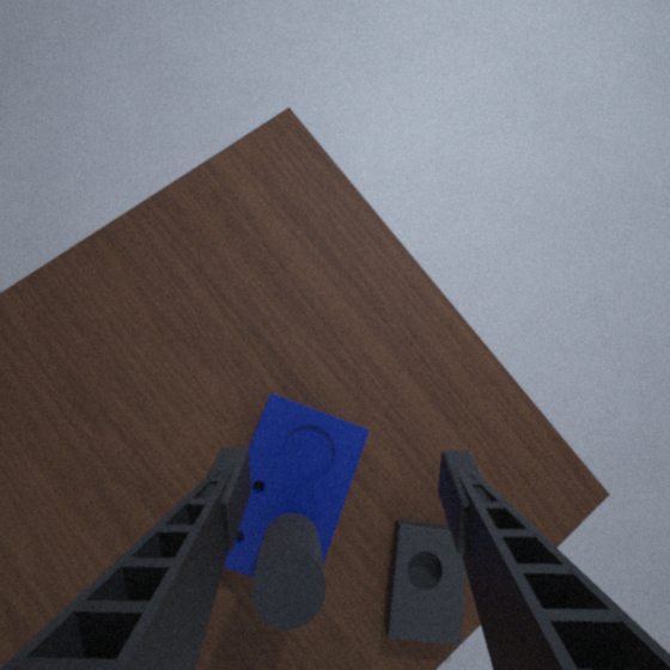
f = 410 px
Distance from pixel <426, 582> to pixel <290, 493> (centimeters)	10.7
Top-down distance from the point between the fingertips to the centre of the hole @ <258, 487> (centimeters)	5.0
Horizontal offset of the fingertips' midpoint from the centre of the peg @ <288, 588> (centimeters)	6.6
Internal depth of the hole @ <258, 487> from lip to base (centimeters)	1.2
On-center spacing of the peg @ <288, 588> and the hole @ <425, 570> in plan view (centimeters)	8.6
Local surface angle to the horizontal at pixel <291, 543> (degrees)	89
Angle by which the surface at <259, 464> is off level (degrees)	0
